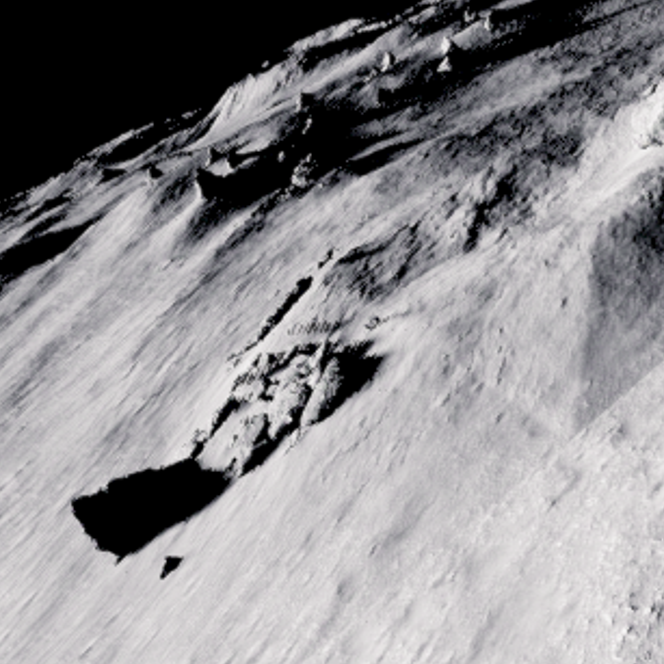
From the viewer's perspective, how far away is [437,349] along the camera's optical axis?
55.6 feet

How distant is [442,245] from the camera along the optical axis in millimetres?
26757

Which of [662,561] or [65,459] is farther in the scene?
[65,459]

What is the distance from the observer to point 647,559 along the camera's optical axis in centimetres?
726

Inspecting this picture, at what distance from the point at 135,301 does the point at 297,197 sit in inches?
693

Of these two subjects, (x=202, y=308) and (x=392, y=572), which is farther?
(x=202, y=308)

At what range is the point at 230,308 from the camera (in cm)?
4603

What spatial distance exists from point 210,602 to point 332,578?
420 centimetres

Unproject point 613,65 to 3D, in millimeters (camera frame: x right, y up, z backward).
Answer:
(23050, 21902, -52358)

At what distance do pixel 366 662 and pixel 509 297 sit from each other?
9808 mm

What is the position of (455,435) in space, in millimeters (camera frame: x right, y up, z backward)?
(2464, -1995, -13396)

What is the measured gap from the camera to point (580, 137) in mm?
29073

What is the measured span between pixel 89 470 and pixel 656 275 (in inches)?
1220

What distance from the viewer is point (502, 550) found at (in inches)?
378

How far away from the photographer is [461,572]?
991cm

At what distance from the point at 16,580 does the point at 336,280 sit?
1740 cm

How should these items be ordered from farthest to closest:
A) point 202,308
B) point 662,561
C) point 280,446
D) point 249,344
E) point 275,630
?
1. point 202,308
2. point 249,344
3. point 280,446
4. point 275,630
5. point 662,561

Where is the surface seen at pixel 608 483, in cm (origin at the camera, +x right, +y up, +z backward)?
(384, -209, -917)

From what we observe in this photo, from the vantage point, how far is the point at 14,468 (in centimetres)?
4703

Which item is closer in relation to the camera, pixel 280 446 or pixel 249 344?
pixel 280 446

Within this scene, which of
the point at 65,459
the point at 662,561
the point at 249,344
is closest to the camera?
the point at 662,561

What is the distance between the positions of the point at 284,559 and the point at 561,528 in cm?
690

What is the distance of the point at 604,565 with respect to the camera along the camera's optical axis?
770cm
